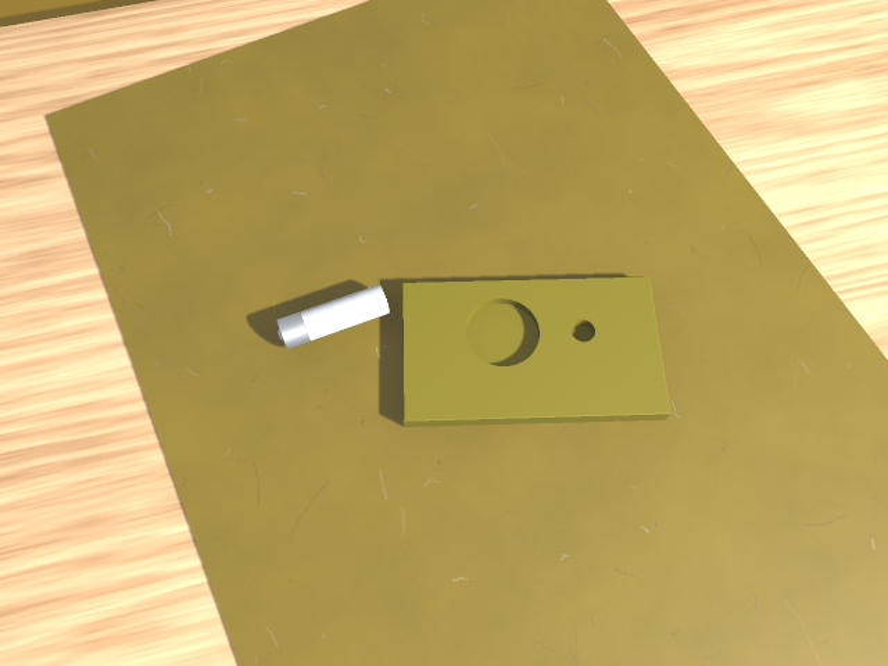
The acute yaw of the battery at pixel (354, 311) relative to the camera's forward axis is 68°.
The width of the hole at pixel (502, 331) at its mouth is 3.4 centimeters.
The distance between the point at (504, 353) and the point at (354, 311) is 7.1 centimeters.
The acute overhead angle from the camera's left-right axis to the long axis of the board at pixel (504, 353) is 2°.
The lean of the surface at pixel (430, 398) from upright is 90°.
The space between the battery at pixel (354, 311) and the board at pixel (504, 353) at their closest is 0.6 centimeters.
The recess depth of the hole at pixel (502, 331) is 0.5 centimeters.
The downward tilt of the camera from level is 66°.
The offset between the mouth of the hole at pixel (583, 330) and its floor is 0.7 centimeters.
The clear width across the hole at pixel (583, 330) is 1.1 centimeters.
